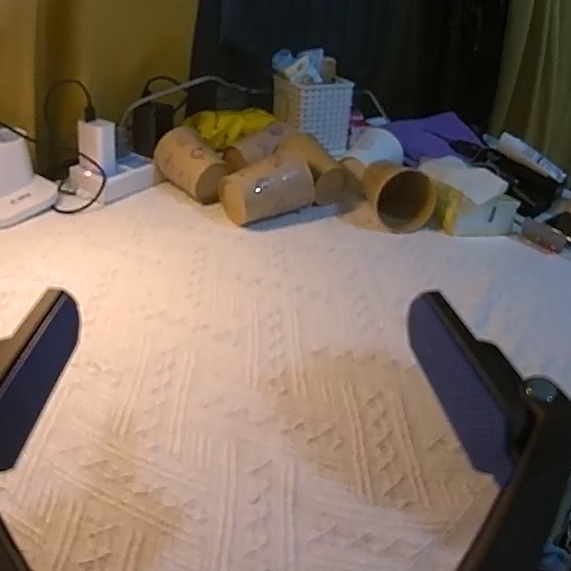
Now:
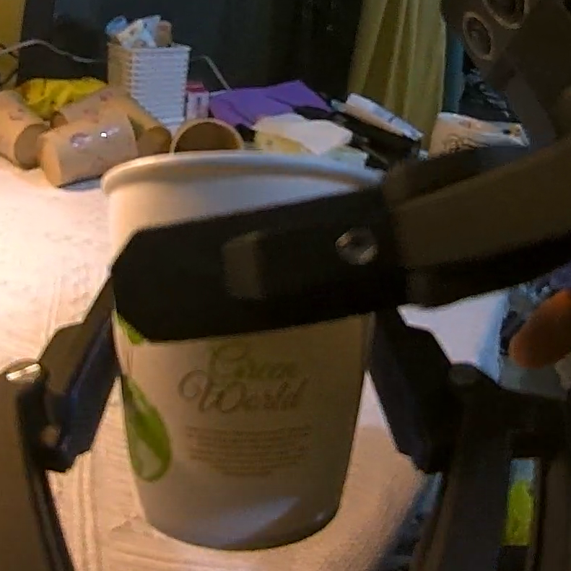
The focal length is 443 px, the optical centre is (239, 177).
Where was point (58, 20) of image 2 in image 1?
[221, 44]
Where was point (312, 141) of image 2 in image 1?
[473, 190]
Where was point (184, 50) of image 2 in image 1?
[348, 86]
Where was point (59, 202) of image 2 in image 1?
[244, 242]
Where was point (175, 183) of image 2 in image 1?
moved
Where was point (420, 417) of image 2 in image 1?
on the gripper
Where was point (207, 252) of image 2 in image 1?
moved
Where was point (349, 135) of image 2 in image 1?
[505, 184]
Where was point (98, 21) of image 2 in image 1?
[260, 49]
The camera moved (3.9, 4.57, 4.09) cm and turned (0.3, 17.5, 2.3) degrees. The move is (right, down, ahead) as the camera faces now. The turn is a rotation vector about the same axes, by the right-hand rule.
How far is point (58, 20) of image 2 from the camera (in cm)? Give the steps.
In image 1: (221, 44)
Lens distortion: too large to triangulate
Depth by eye: about 61.4 cm
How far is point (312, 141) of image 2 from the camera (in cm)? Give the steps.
In image 1: (473, 190)
Lens distortion: too large to triangulate
Depth by eye: about 45.5 cm
